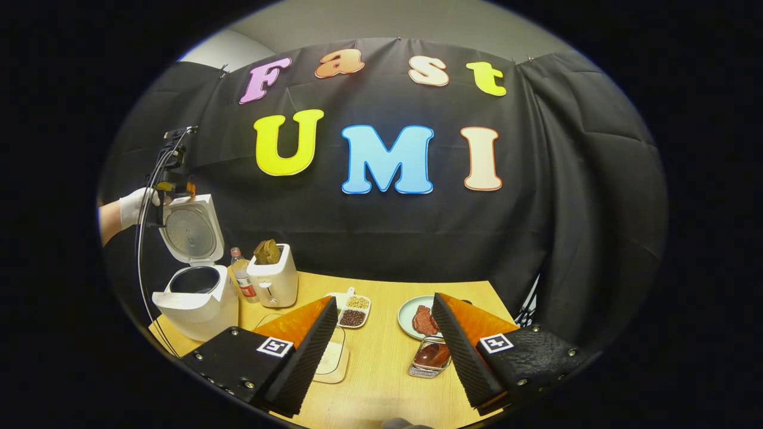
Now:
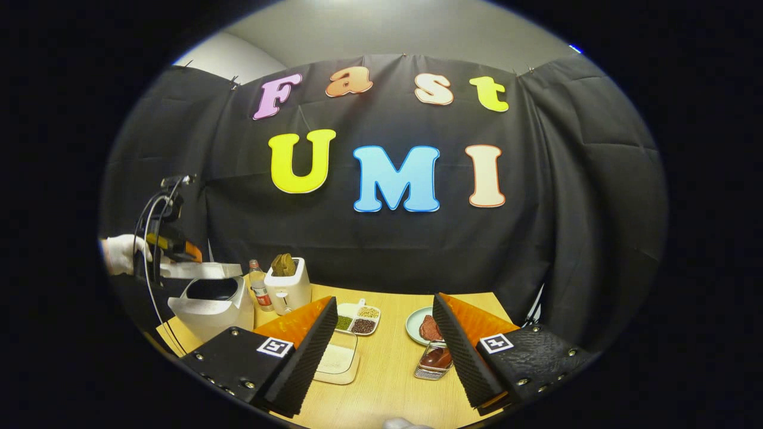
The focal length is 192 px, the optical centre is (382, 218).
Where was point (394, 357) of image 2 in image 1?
[386, 352]
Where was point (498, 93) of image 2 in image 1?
[496, 78]
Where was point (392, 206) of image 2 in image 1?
[382, 187]
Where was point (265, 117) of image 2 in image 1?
[252, 100]
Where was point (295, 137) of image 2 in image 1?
[282, 118]
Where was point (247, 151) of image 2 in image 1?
[232, 135]
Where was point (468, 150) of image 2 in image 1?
[464, 132]
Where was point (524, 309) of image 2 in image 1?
[520, 299]
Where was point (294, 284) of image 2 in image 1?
[279, 273]
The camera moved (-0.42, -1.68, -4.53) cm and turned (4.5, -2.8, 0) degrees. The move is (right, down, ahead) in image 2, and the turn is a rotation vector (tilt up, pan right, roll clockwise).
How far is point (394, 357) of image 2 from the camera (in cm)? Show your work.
In image 1: (386, 352)
Lens distortion: too large to triangulate
Depth ≈ 36.5 cm
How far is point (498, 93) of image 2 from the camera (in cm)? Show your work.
In image 1: (496, 78)
Lens distortion: too large to triangulate
Depth ≈ 66.2 cm
